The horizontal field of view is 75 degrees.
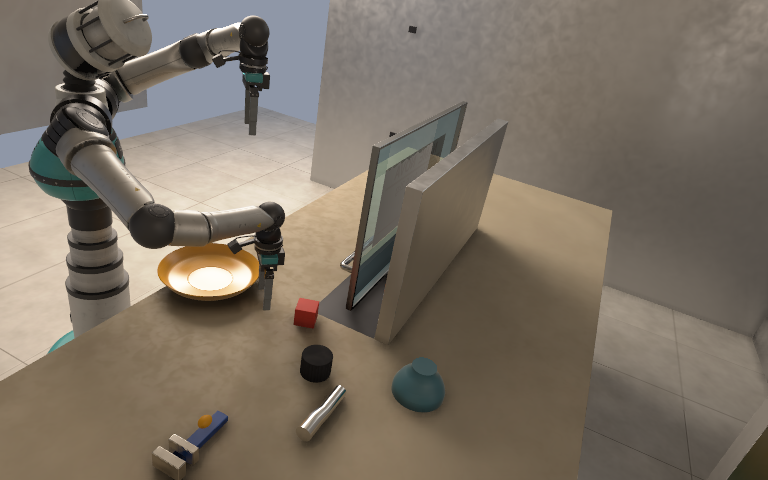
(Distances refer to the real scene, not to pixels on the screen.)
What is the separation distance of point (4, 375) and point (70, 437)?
1339 millimetres

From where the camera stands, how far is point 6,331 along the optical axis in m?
2.087

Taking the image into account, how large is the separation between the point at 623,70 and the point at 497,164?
89.5cm

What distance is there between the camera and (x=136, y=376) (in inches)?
40.76

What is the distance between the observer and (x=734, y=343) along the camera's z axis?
296.9 cm

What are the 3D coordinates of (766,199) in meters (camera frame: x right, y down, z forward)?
(2.092, -0.221, 2.761)

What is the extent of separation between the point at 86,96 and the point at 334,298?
76.5 centimetres

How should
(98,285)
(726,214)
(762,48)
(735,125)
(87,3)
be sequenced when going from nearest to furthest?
(98,285), (762,48), (735,125), (726,214), (87,3)

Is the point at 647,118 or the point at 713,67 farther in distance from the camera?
the point at 647,118

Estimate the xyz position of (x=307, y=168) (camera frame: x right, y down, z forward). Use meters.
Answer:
(-0.637, -0.595, 4.205)

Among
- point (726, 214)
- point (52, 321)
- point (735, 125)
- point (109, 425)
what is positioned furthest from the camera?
point (726, 214)

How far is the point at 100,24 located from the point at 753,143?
304.0 cm

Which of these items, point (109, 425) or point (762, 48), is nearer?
point (109, 425)

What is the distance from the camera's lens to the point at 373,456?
3.167 feet

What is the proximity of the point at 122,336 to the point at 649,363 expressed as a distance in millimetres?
2538

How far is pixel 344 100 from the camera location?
11.845ft

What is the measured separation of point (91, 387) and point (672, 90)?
2.992 metres

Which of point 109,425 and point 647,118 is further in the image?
point 647,118

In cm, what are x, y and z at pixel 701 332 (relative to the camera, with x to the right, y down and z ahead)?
(189.5, 55.2, 301.3)

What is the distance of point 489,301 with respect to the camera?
1.508 metres

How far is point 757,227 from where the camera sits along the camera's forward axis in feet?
9.280

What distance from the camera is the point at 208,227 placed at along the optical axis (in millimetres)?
1029

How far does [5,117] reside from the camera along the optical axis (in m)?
3.741
